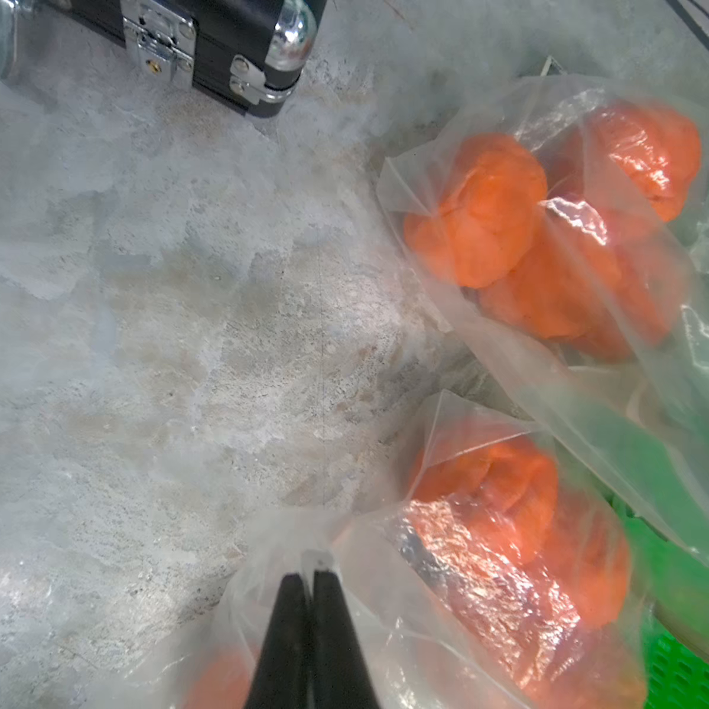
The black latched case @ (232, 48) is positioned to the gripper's left.
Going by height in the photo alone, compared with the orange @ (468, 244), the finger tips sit lower.
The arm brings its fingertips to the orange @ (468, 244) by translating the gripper 0.074 metres right, 0.051 metres up and 0.121 metres forward.
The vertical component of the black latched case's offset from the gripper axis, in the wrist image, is 0.119 metres up.
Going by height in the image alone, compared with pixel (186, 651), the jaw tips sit higher.
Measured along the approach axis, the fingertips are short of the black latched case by 0.119 metres.
